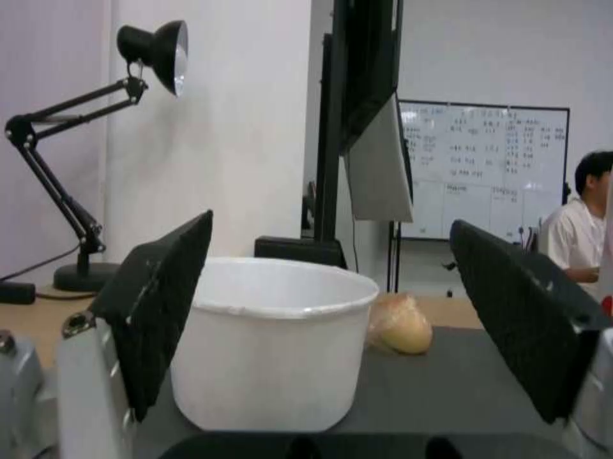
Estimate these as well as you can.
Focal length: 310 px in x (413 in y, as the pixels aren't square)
The estimated depth of the point at [433, 85] from the camera is 2.886 m.
From where the picture was taken, the bowl near [274, 340] is about 0.237 m away.
The point at [230, 368] appears at a camera distance of 0.244 m.
As the crow flies, the bowl near [274, 340] to the point at [433, 85] is 3.106 m.
Relative to the camera, the point at [490, 384] sits at a depth of 0.384 m.
